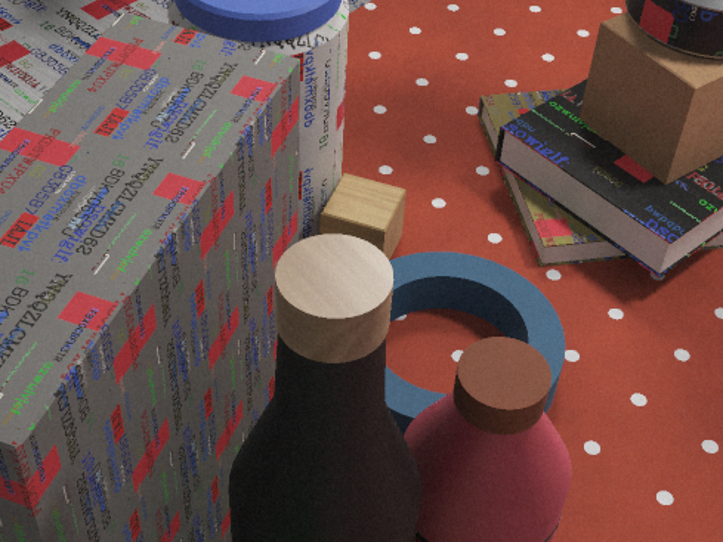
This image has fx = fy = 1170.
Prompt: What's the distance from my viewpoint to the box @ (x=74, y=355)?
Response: 0.293 m

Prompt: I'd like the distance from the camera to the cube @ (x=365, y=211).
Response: 0.603 m

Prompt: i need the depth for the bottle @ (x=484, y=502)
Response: 0.380 m

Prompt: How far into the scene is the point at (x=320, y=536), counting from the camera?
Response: 0.336 m

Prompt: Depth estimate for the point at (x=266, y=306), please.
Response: 0.431 m

